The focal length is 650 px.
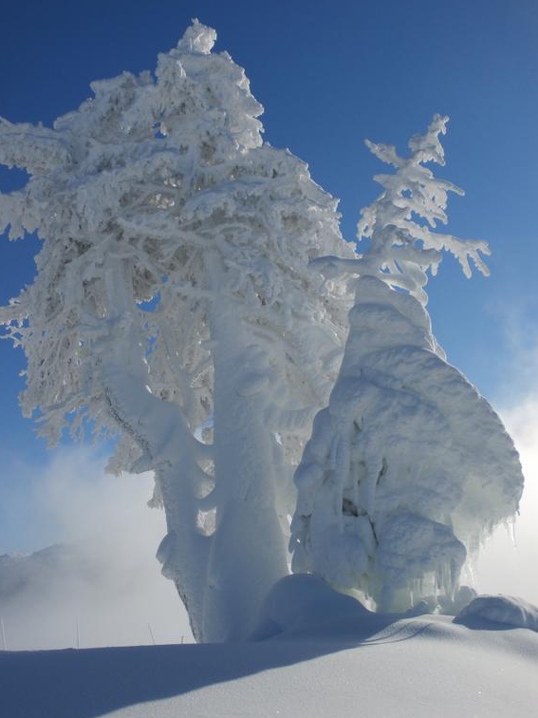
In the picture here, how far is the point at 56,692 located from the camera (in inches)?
136

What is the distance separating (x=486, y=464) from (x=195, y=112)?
27.4 feet

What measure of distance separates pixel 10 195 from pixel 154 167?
278 cm

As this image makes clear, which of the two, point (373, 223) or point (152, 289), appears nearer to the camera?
point (373, 223)

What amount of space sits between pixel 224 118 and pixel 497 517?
27.1 feet

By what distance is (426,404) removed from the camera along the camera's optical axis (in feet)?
25.4

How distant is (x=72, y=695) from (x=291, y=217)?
9528 mm

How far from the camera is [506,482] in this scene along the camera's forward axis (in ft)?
24.9

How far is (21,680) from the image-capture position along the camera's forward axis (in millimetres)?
3645

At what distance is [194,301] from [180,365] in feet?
4.00

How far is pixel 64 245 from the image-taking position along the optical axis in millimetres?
11512

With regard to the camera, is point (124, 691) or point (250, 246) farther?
point (250, 246)

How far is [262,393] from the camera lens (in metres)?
10.1

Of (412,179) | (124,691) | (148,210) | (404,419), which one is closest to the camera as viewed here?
(124,691)

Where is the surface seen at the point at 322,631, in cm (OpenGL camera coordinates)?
(50, -257, -616)

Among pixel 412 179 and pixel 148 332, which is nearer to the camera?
pixel 412 179

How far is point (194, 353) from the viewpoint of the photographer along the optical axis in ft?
42.8

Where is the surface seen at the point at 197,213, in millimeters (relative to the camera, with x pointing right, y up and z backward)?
(-1151, 2356, -10517)

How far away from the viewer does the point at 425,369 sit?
7897 millimetres

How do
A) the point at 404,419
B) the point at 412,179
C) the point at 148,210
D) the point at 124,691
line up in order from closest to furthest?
the point at 124,691
the point at 404,419
the point at 412,179
the point at 148,210

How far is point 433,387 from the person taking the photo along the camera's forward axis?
25.7ft

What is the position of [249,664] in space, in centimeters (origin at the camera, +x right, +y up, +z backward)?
(-13, -199, -424)

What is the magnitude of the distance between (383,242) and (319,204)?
2.30 meters
